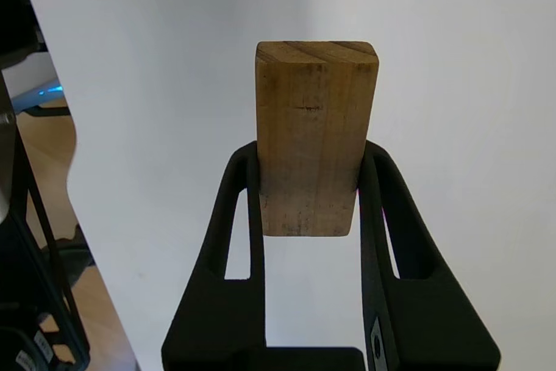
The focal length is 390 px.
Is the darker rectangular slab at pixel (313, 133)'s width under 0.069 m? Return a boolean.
true

